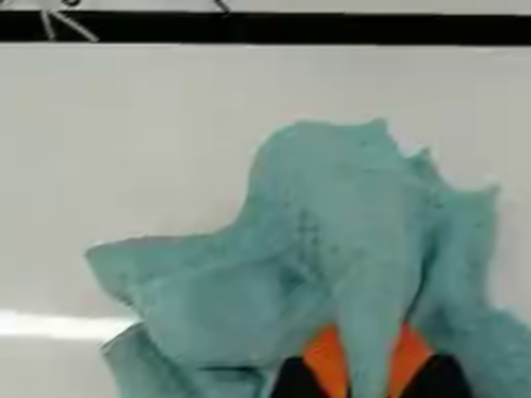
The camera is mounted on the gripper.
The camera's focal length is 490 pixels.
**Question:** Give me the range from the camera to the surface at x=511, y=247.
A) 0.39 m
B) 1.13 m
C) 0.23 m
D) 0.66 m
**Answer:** C) 0.23 m

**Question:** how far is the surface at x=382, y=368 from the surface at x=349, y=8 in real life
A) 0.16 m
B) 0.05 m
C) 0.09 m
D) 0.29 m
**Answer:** D) 0.29 m

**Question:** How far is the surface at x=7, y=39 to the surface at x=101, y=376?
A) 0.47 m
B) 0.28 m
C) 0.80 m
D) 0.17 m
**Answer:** B) 0.28 m

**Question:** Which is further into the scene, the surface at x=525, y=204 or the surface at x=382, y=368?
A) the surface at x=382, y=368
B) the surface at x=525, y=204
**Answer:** B) the surface at x=525, y=204

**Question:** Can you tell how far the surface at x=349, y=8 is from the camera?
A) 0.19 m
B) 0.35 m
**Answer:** B) 0.35 m

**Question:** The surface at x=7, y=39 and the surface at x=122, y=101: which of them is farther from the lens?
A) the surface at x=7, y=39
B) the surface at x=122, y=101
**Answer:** A) the surface at x=7, y=39

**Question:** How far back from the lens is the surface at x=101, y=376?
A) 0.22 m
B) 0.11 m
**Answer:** A) 0.22 m

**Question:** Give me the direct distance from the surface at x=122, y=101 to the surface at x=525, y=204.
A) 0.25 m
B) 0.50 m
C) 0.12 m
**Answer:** A) 0.25 m

